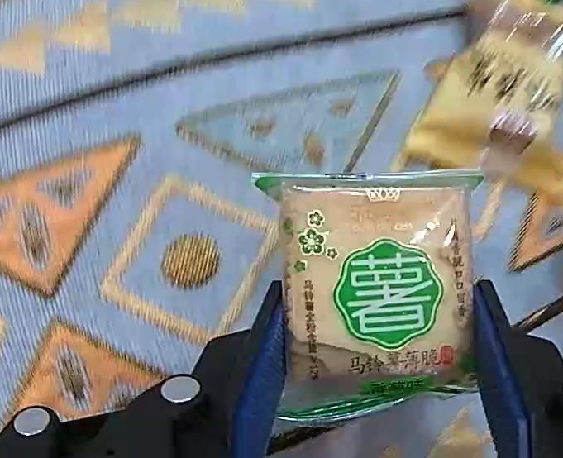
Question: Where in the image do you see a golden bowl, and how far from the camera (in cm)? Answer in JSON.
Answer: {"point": null, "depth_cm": null}

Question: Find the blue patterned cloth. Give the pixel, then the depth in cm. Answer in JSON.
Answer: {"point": [64, 37], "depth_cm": 16.7}

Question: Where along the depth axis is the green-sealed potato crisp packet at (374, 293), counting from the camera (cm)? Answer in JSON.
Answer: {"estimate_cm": 9.4}

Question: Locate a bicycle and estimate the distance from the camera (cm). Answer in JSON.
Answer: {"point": null, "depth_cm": null}

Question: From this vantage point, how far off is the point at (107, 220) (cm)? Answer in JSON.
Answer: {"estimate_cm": 15.6}

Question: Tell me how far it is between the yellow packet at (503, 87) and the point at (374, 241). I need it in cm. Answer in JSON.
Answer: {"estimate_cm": 10.5}

